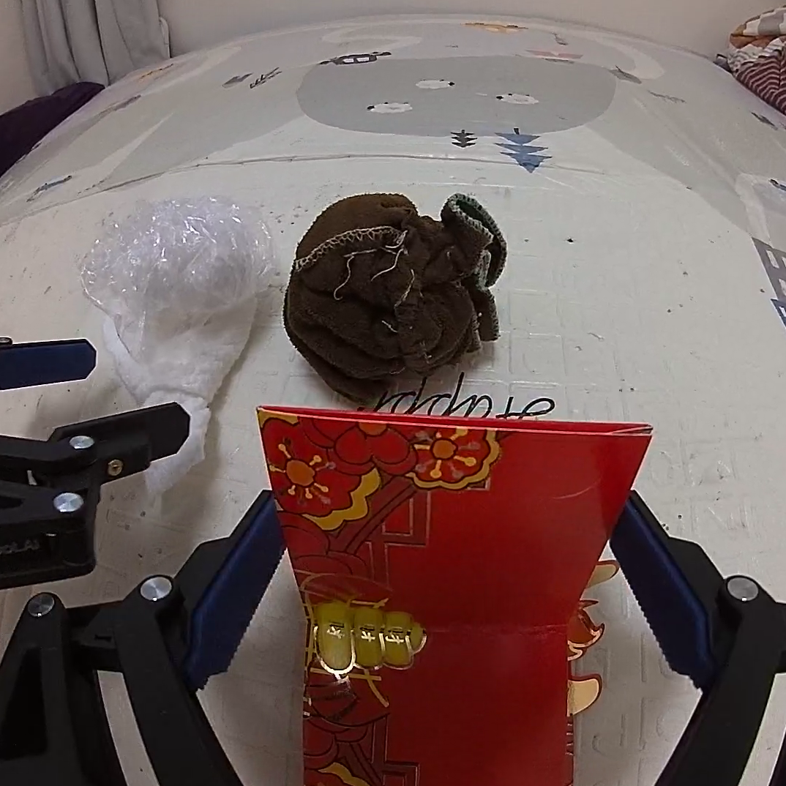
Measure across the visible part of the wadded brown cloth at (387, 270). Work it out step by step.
True size ~ 6.7 cm
Edges: (351, 196), (436, 368)
Size in the image = sqrt((436 - 351)**2 + (368 - 196)**2) = 192 px
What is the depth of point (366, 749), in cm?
10.2
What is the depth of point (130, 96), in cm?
56.5
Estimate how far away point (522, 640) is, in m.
0.124
